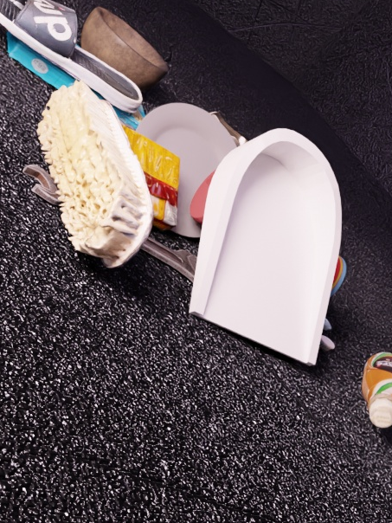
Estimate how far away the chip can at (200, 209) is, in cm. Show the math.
Edges: (196, 191), (341, 286)
Actual span across the view ≈ 22.6 cm
Apparent span = √((341 − 196)² + (286 − 191)²) = 173 px
Focal length ≈ 790 px
Distance = focal length × actual span / apparent span = 790 × 22.6 / 173 = 103.2 cm
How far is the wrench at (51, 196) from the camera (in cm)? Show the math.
Edges: (23, 171), (194, 270)
Actual span across the view ≈ 21.9 cm
Apparent span = √((194 − 23)² + (270 − 171)²) = 198 px
Distance = focal length × actual span / apparent span = 790 × 21.9 / 198 = 87.4 cm
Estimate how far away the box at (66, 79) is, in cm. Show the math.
Edges: (6, 47), (139, 120)
Actual span across the view ≈ 22.4 cm
Apparent span = √((139 − 6)² + (120 − 47)²) = 152 px
Distance = focal length × actual span / apparent span = 790 × 22.4 / 152 = 116.4 cm
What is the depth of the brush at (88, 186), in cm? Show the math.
Edges: (67, 86), (122, 264)
Actual span across the view ≈ 19.0 cm
Apparent span = √((122 − 67)² + (264 − 86)²) = 186 px
Distance = focal length × actual span / apparent span = 790 × 19.0 / 186 = 80.7 cm
